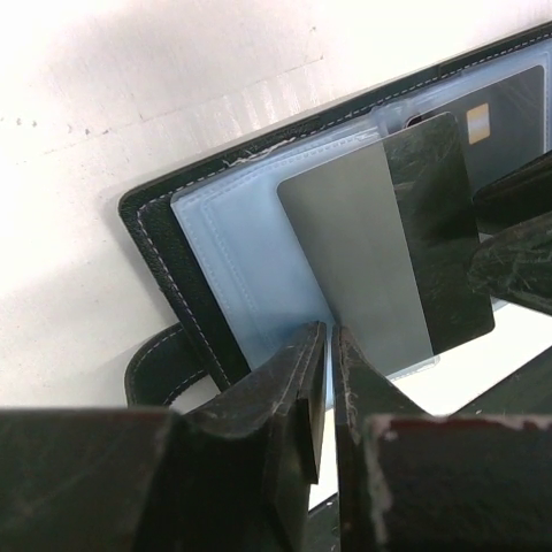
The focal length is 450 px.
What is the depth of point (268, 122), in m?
0.119
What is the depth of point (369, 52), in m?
0.124
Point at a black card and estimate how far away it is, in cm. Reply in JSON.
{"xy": [383, 221], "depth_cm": 13.5}
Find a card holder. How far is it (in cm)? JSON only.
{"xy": [145, 209], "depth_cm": 11.1}
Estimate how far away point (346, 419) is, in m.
0.071
